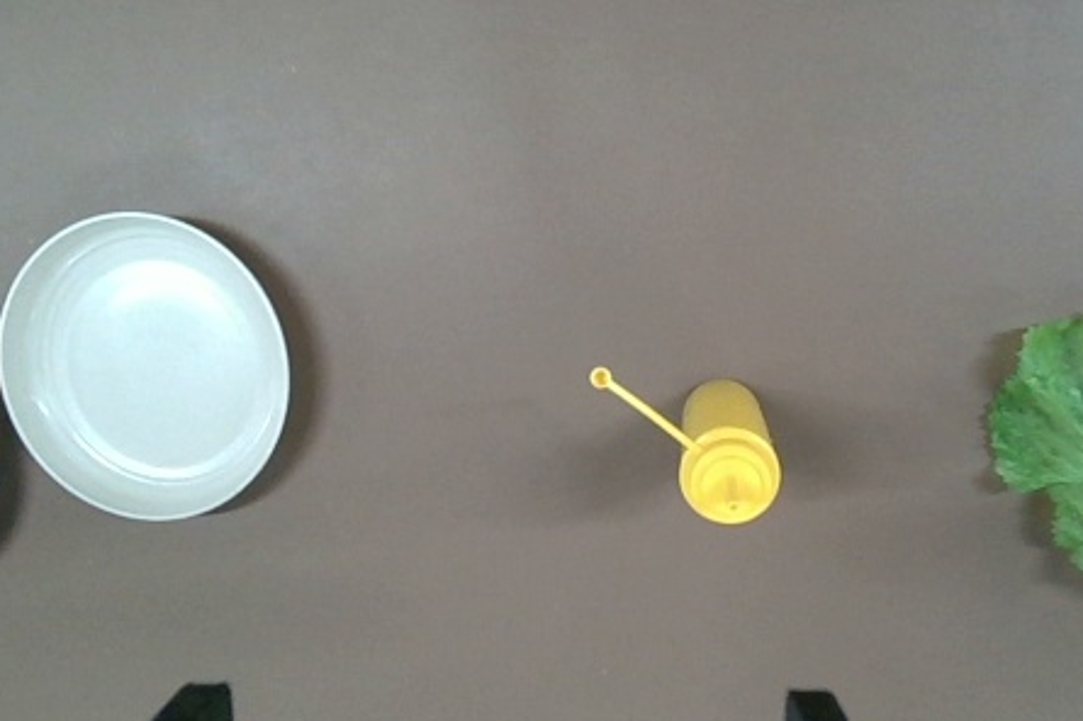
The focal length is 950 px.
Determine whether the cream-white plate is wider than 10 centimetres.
yes
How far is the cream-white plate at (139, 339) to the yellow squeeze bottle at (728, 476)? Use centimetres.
about 40.2 centimetres
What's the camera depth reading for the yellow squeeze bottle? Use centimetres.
about 43.7 centimetres
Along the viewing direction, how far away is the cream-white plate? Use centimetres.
about 61.1 centimetres
